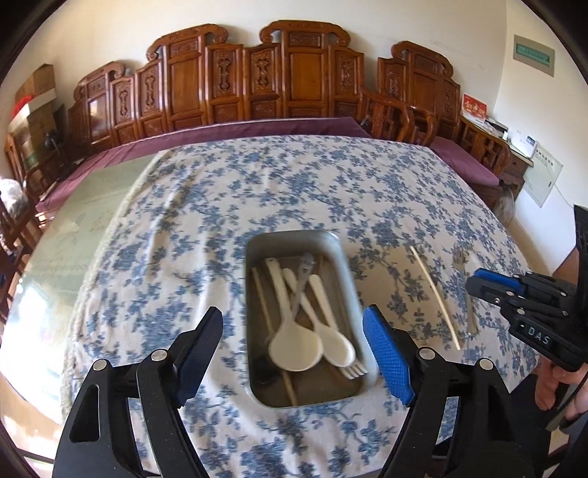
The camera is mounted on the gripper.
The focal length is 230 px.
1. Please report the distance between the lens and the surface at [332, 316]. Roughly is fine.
10 inches
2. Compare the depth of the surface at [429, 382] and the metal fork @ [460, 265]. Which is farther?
the metal fork @ [460, 265]
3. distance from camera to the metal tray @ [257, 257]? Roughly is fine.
12 inches
